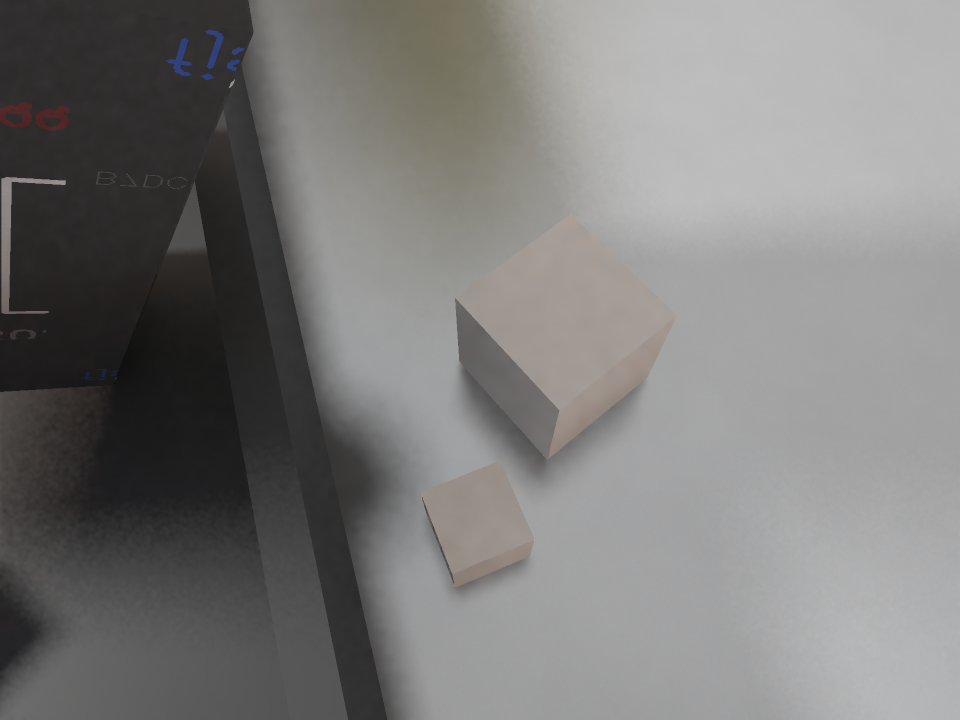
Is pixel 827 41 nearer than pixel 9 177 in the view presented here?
No

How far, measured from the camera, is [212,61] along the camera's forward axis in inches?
5.05

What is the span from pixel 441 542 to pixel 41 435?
14.5 cm

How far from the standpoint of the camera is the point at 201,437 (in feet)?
0.882

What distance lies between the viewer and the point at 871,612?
248mm

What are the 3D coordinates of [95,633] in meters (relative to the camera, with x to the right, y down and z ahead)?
(-0.117, 0.083, 0.243)

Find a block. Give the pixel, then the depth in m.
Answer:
[478,523], 0.234 m

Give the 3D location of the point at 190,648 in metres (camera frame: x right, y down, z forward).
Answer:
(-0.088, 0.087, 0.241)

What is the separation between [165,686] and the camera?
0.777ft

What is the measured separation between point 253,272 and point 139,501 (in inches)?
3.88

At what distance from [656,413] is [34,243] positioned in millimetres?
193

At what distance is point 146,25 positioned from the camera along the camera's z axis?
118 mm

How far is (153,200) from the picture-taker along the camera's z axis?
0.542ft

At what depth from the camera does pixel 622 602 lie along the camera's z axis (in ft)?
0.817

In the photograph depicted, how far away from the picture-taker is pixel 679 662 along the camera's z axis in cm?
24.2

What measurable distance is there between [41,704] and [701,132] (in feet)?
1.007

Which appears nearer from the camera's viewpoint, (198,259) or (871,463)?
(871,463)

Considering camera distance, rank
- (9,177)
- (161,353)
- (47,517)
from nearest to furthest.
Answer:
(9,177) → (47,517) → (161,353)
